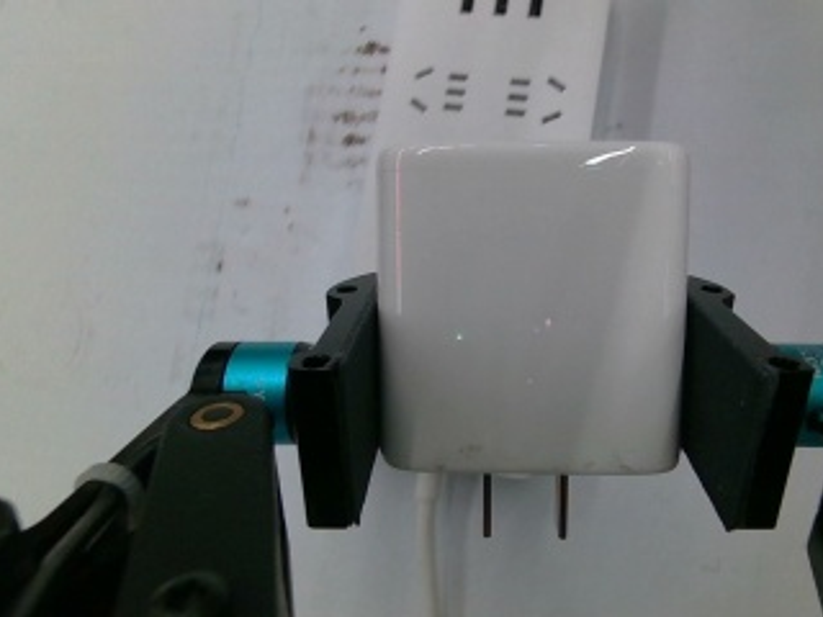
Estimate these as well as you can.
Quick check: the white plug adapter at <531, 230> wider than 3 in? no
Tell me how far into the scene the white plug adapter at <531, 230> sits, measured from the camera. approx. 3.4 in
